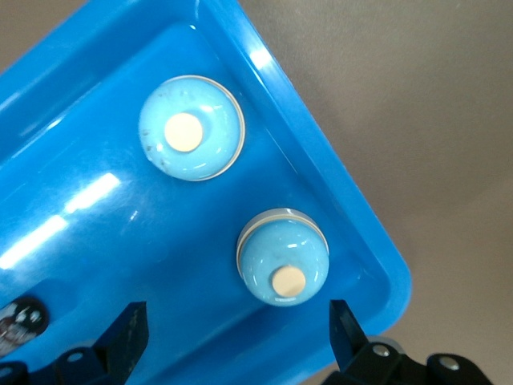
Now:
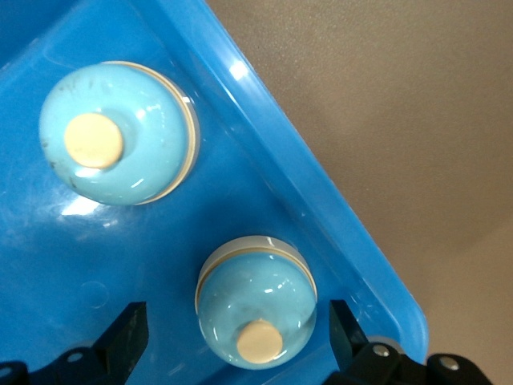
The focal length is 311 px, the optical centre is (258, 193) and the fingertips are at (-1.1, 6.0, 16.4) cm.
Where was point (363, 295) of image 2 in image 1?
[365, 255]
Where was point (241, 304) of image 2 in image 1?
[275, 254]
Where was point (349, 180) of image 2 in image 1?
[355, 168]
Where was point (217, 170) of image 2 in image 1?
[257, 157]
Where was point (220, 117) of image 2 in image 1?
[262, 118]
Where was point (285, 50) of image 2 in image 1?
[311, 66]
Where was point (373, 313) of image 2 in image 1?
[371, 270]
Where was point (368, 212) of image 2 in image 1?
[369, 193]
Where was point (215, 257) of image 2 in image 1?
[252, 224]
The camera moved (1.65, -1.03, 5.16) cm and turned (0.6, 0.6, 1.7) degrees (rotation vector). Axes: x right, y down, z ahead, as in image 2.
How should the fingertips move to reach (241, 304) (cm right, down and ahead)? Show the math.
Match in image 1: (275, 254)
Lens distortion: small
With the camera's turn undone = (275, 254) rotated by (-0.6, -0.6, -1.7) degrees = (274, 257)
Parallax in y = 257 - 304 = -47 px
Pixels from centre = 257 - 193 = 64 px
Depth = (focal length × move down - pixels from centre × move ahead) / parallax = (311 × (-1.03) - 64 × 5.16) / (-47) = (-320.33 - 330.24) / (-47) = -650.57 / (-47) = 13.8 cm
Right of the camera = (x - centre x) × depth / focal length = (241 - 258) × 13.8 / 311 = -0.8 cm
Down from the camera = (y - centre y) × depth / focal length = (304 - 193) × 13.8 / 311 = 4.9 cm
Offset = (right, down, depth) - fingertips = (-0.8, 4.9, 13.8) - (-1.1, 6.0, 16.4) = (0.3, -1.1, -2.6) cm
Between the fingers? maybe
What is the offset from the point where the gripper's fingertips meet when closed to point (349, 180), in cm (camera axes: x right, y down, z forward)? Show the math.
Match in image 1: (355, 168)
Lens distortion: small, but the shift is too small to rely on once the turn is undone
Estimated depth ≈ 16.3 cm
Right of the camera = (x - centre x) × depth / focal length = (349 - 258) × 16.3 / 311 = 4.8 cm
Down from the camera = (y - centre y) × depth / focal length = (180 - 193) × 16.3 / 311 = -0.7 cm
Offset = (right, down, depth) - fingertips = (4.8, -0.7, 16.3) - (-1.1, 6.0, 16.4) = (5.9, -6.7, -0.1) cm
Between the fingers? no
